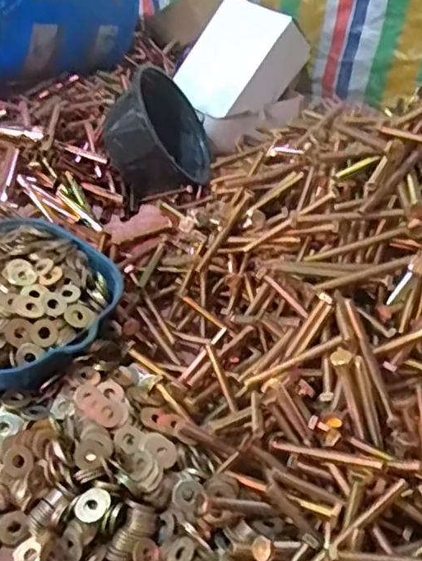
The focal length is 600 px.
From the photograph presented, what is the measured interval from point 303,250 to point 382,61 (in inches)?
22.21

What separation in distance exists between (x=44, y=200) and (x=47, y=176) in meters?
0.03

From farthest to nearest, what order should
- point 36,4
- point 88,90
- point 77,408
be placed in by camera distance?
point 88,90, point 36,4, point 77,408

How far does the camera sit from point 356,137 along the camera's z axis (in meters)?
0.62

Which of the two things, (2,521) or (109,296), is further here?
(109,296)

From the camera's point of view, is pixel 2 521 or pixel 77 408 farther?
pixel 77 408

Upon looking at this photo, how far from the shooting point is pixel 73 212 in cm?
78.0

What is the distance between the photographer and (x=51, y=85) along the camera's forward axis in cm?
90.7

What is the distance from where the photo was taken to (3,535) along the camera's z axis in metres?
0.45

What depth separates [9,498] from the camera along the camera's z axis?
18.13 inches

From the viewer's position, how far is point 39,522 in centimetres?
44.5

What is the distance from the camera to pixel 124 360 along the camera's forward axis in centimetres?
58.1

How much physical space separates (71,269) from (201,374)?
0.16m

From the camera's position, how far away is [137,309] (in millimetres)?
626

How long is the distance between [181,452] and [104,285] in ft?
0.59

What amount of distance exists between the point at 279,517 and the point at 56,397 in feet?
0.70

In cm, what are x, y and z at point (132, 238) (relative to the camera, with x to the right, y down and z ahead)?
(-9.5, -5.1, 72.5)

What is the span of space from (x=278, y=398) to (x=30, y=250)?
299mm

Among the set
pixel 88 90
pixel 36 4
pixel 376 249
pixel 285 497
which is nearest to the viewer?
pixel 285 497

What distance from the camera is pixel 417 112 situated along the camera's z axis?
0.59 metres

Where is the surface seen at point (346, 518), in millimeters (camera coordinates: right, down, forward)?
(94, 167, 422)

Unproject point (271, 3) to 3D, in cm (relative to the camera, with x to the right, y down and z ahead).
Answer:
(10.5, -48.6, 107.6)

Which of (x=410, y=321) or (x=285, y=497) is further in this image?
(x=410, y=321)
